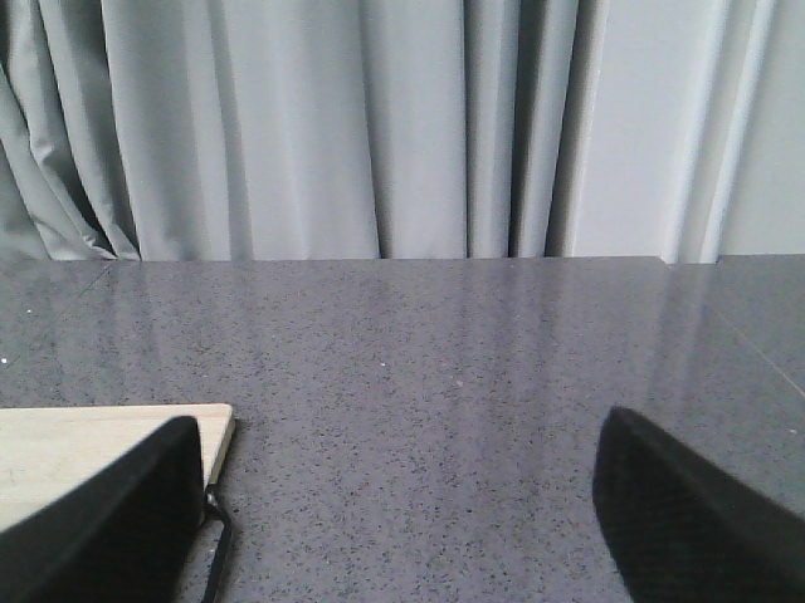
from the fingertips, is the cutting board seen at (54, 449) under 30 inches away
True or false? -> True
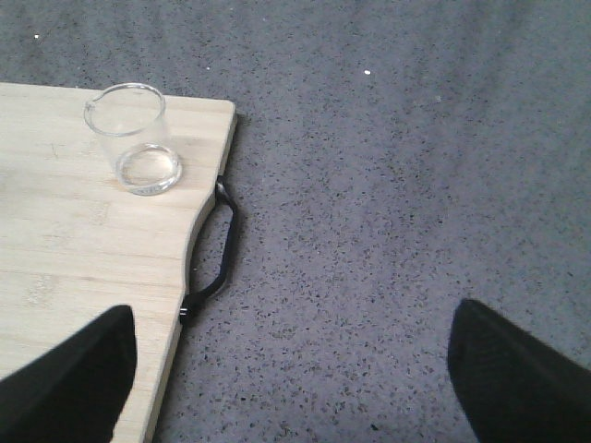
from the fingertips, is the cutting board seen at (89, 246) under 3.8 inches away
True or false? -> False
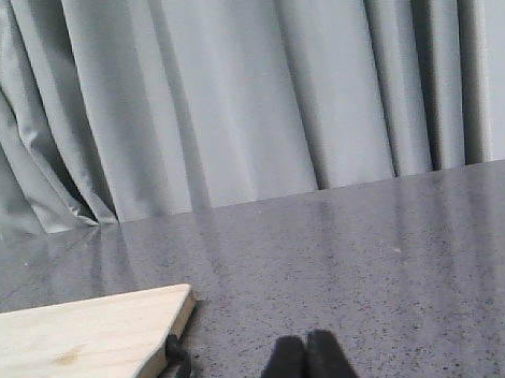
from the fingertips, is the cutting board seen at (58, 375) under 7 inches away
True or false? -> False
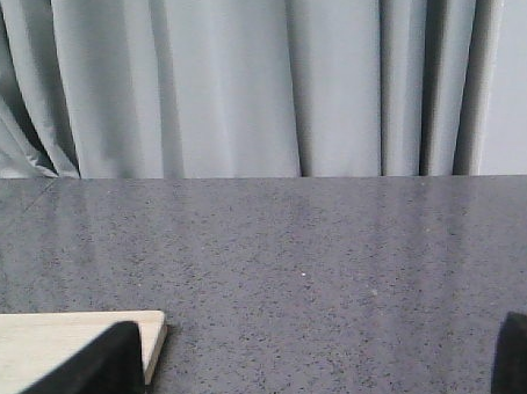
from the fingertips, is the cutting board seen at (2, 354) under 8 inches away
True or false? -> False
